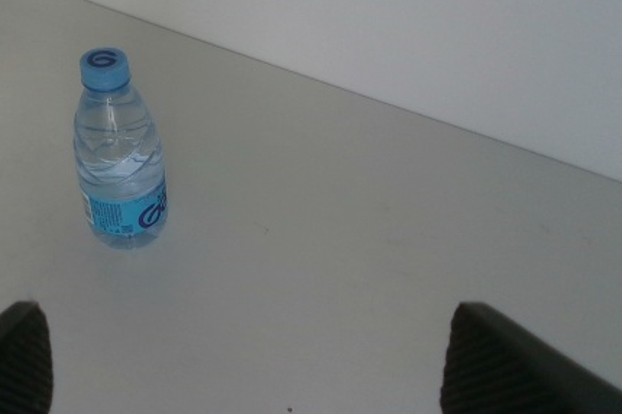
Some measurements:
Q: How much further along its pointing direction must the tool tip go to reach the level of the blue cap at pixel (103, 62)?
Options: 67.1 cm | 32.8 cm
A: 32.8 cm
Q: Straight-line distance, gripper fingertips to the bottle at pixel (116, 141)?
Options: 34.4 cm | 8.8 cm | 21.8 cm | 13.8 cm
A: 34.4 cm
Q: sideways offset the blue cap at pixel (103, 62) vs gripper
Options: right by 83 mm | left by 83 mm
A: left by 83 mm
